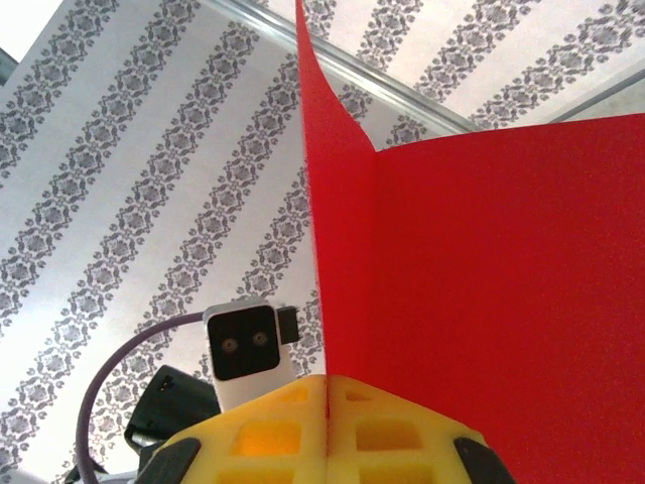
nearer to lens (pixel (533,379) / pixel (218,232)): Pixel (533,379).
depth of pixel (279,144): 0.813 m.
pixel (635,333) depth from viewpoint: 0.158 m.
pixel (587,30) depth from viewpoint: 0.532 m.
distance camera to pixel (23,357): 0.715 m.
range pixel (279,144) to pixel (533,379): 0.720 m.
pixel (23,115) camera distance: 0.746 m.
